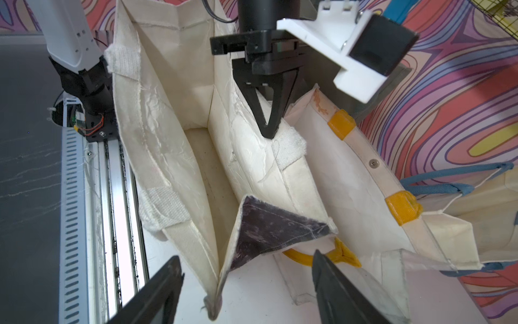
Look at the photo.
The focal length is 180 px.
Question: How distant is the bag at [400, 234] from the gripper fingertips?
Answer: 29.5 centimetres from the fingertips.

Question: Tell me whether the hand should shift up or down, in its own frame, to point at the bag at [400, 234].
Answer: Move down.

